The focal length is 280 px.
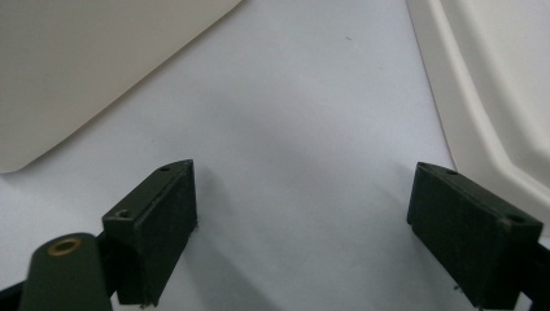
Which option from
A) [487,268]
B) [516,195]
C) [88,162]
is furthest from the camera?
[88,162]

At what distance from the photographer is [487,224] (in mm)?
60

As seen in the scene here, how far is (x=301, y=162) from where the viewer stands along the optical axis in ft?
0.381

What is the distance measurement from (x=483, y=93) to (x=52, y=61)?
151 mm

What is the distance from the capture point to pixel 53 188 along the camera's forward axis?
11.3 cm

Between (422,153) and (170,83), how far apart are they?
11.9 cm

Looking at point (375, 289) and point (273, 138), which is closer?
point (375, 289)

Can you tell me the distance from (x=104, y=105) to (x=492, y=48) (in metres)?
0.157

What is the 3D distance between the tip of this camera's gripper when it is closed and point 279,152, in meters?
0.012

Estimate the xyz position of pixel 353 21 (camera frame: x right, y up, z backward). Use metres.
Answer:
(0.044, 0.074, -0.156)

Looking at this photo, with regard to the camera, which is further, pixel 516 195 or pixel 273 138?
pixel 273 138

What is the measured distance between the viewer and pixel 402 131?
12.2cm

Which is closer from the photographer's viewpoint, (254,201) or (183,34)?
(254,201)

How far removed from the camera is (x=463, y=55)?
11.5 cm

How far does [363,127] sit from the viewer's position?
0.405 feet

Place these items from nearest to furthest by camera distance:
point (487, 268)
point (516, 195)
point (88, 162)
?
point (487, 268) → point (516, 195) → point (88, 162)

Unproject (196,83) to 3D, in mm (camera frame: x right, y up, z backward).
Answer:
(-38, 35, -136)

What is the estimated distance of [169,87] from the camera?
0.444 ft

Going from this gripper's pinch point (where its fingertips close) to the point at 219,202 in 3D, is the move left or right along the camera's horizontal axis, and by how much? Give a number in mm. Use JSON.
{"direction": "left", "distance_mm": 30}

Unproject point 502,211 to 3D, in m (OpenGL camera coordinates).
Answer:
(0.048, -0.012, -0.059)

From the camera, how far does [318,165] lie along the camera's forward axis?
115mm

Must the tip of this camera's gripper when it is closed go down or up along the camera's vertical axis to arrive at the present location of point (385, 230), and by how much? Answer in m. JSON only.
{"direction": "down", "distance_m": 0.021}

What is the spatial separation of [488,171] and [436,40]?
6.8 cm

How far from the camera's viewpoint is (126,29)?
0.107m

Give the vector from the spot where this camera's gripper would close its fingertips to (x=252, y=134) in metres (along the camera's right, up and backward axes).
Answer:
(-0.018, 0.016, -0.010)

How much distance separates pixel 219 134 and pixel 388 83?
8.3 cm

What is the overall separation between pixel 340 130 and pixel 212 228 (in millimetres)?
67
